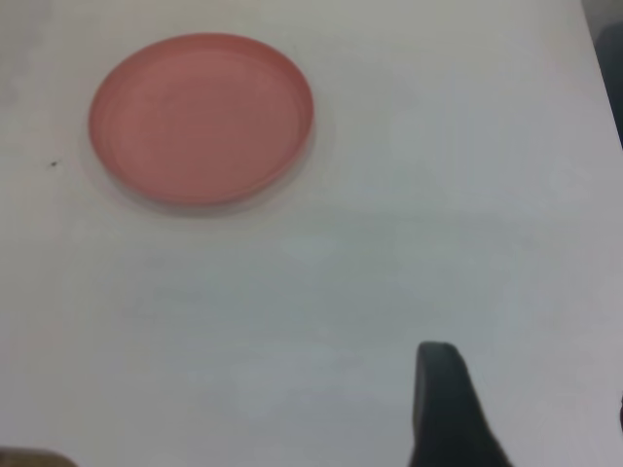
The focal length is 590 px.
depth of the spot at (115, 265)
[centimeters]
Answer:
48.3
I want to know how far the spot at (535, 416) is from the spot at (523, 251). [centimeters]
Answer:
13.4
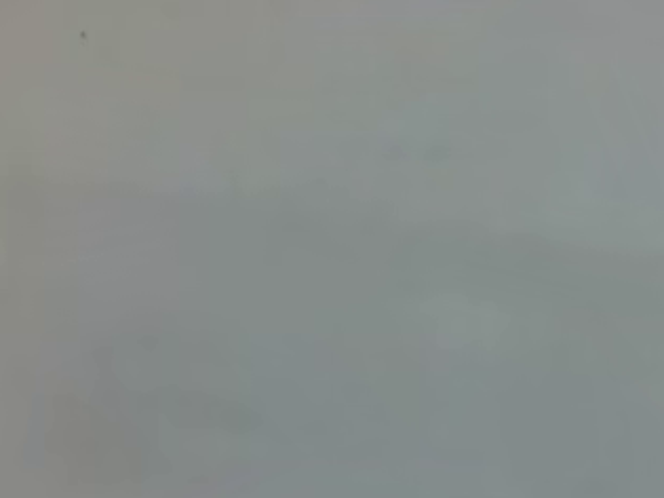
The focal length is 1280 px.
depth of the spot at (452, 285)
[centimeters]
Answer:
49.7
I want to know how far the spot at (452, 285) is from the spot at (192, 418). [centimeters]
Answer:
11.1
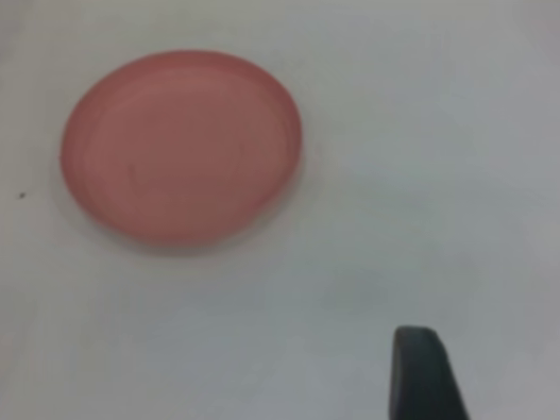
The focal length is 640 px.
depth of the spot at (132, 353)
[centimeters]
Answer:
46.3
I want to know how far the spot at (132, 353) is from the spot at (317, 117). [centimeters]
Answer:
25.6
